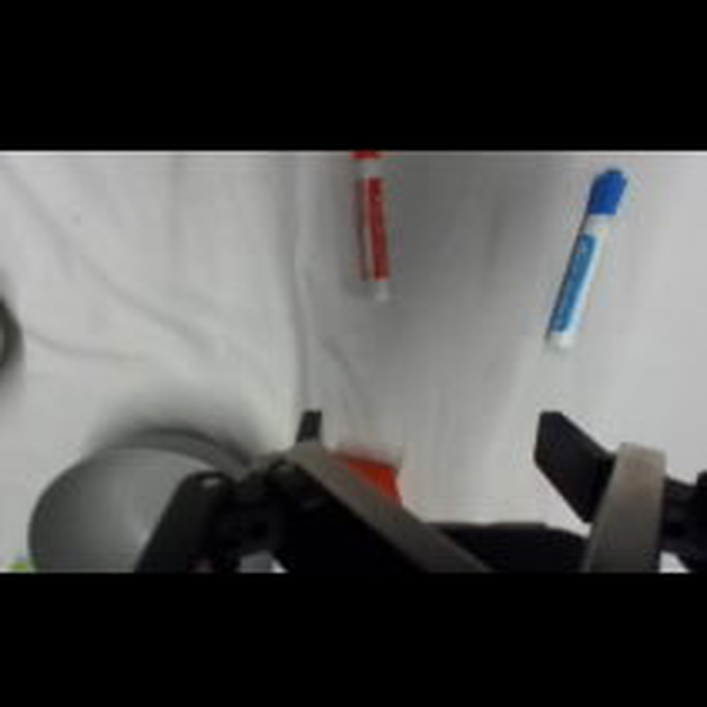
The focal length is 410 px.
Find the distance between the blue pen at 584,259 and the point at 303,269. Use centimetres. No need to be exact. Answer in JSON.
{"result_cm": 20}
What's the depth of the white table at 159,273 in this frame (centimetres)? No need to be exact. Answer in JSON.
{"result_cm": 29}
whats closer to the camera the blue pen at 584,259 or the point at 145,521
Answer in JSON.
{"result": "blue pen at 584,259"}
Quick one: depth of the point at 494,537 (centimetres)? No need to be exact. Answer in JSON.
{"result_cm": 8}
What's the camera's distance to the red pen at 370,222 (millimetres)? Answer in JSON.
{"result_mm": 279}
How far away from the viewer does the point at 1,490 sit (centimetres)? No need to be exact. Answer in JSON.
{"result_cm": 33}
